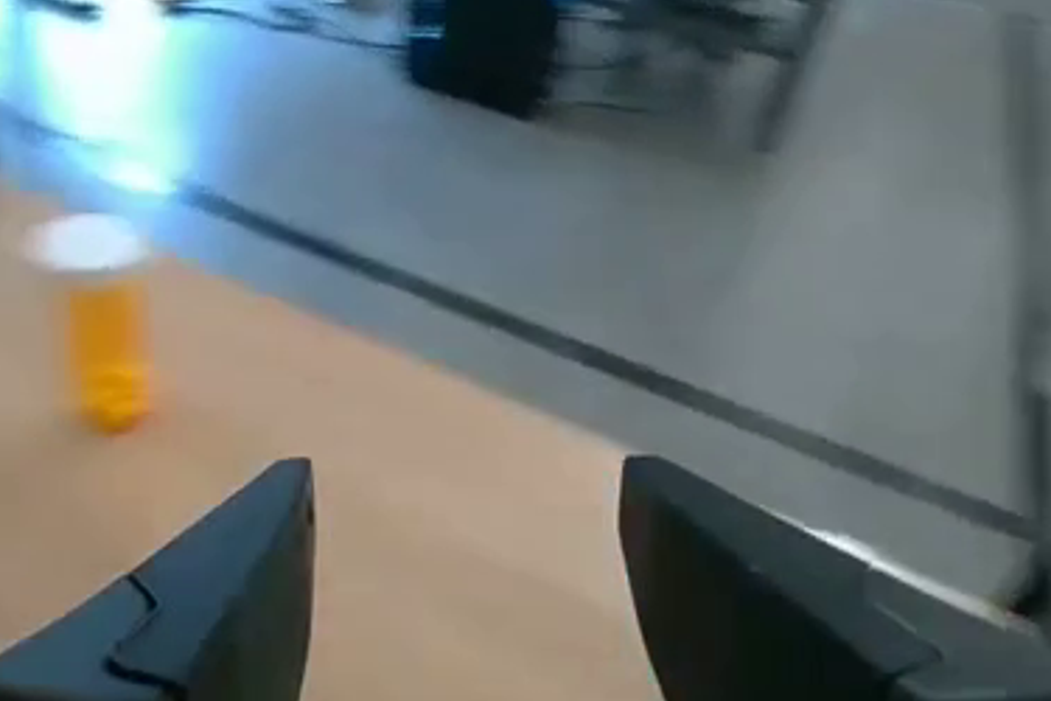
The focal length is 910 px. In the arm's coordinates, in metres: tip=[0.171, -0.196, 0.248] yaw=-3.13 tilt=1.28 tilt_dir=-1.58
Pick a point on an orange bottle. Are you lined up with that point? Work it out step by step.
Orange bottle: at (102, 323)
Where the gripper would land, going straight down: below the picture
Error right in the picture ≈ -0.085 m
Error up in the picture ≈ 0.120 m
Picture right, in the arm's axes = (cos(yaw), sin(yaw)) = (cos(-3.13), sin(-3.13)) = (-1.000, -0.012)
Picture up, in the arm's axes = (-sin(yaw), cos(yaw)) = (0.012, -1.000)
Move = error right × picture right + error up × picture up = -0.085 × (-1.000, -0.012) + 0.120 × (0.012, -1.000) = (0.086, -0.119) m
Target = tip + move = (0.171, -0.196) + (0.086, -0.119) = (0.257, -0.315) m
Distance to move = √(0.086² + (-0.119)²) = 0.147 m
Lined up (within 0.02 m)? 0.147 ≥ 0.02, so no
